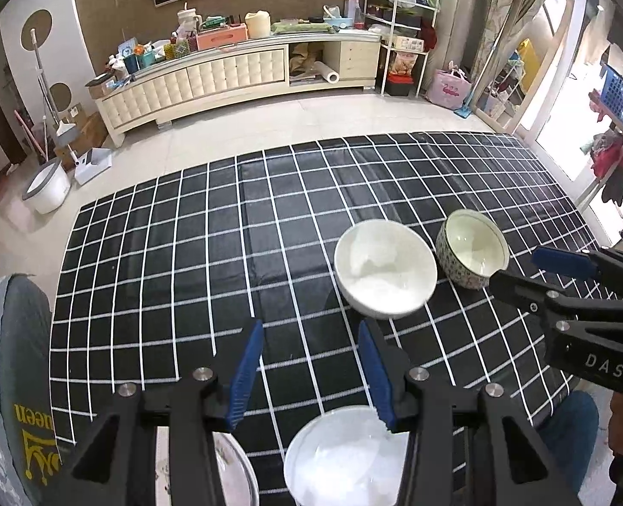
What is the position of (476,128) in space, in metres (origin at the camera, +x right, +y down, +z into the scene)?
(1.097, -0.826, 1.355)

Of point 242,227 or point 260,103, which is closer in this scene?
point 242,227

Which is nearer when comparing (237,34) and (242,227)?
(242,227)

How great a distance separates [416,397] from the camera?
2.67 inches

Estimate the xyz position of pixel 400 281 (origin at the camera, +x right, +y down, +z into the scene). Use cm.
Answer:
(10.7, 3.4, 30.3)

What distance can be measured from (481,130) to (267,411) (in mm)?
1903

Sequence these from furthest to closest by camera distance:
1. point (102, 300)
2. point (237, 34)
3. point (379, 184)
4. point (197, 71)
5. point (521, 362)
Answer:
point (197, 71)
point (237, 34)
point (379, 184)
point (102, 300)
point (521, 362)

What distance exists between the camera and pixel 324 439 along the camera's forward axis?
20.8 centimetres

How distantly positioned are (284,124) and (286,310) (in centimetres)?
118.5

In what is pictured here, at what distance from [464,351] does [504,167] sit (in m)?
0.448

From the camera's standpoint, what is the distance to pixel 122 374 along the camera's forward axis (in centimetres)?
23.4

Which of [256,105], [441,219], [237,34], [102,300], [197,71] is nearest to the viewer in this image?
[102,300]

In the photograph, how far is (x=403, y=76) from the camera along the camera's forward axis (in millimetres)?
1360

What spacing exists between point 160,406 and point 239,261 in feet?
0.870

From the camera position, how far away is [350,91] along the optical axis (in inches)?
57.53

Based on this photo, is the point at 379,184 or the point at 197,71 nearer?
the point at 379,184

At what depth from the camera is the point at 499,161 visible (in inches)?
18.27

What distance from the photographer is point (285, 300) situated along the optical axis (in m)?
0.296

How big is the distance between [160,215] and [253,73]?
125.3cm

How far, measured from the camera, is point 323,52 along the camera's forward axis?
4.523 ft

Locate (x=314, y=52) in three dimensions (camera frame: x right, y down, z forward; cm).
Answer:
(2.6, -133.5, 138.4)

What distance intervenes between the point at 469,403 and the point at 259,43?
153.0 centimetres

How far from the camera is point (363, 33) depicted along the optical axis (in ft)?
3.715
